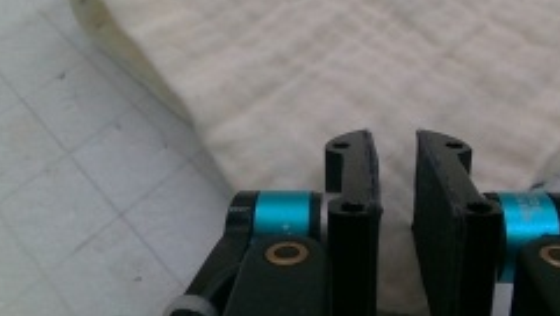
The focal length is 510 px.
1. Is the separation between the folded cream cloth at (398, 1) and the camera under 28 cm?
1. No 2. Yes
2.
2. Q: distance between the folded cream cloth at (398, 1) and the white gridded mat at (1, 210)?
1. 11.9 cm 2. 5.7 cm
1.
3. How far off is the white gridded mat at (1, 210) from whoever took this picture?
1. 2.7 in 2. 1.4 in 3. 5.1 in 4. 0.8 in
3.
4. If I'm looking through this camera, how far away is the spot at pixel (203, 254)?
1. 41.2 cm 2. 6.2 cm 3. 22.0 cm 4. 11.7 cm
4.
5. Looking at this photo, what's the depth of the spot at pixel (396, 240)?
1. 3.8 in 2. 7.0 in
1.
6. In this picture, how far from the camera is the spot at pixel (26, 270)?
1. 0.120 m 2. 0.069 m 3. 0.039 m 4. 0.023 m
1.
